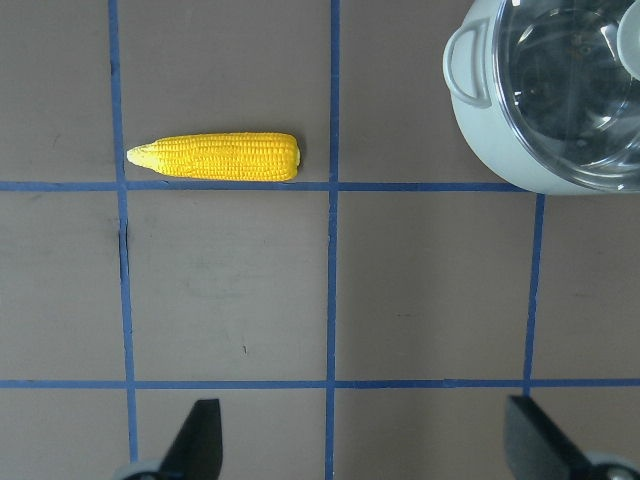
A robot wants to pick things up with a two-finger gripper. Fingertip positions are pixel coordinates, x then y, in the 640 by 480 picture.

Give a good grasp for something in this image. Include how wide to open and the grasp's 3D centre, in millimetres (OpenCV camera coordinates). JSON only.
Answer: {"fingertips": [[214, 125], [215, 188]], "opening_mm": 68, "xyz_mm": [-120, -90, 507]}

